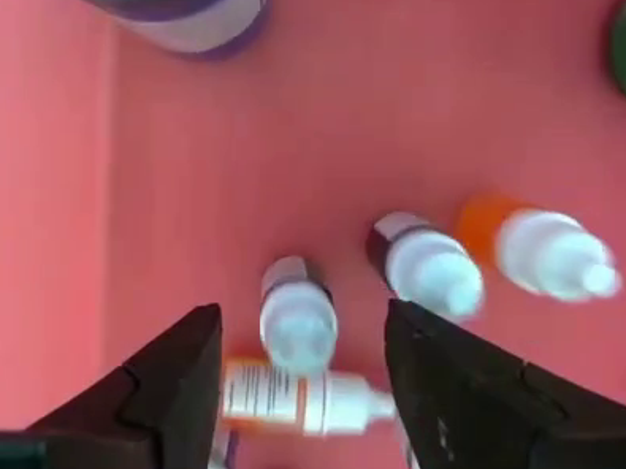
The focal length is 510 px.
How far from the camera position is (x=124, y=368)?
72 mm

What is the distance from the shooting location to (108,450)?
4.5 centimetres

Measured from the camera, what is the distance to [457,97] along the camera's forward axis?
142 mm

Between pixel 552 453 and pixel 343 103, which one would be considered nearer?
pixel 552 453

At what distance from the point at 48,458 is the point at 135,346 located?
0.411ft

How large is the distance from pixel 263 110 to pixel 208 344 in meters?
0.076

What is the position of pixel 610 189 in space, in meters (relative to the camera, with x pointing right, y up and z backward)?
(0.081, 0.013, -0.151)

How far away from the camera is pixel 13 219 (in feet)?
0.461

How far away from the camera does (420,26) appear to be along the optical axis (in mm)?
137

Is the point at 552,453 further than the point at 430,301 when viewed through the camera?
No

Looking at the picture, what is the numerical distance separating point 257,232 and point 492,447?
9.1cm

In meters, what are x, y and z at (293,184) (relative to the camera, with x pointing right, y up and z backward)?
(-0.006, 0.014, -0.144)

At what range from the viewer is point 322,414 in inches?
5.41

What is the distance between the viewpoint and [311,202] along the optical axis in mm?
146

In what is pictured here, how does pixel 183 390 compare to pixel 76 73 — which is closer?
pixel 183 390

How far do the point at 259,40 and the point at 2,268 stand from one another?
101mm

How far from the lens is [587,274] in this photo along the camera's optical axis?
0.108 metres

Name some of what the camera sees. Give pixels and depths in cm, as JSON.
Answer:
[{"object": "small white-capped bottle", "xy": [298, 316], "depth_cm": 11.7}]
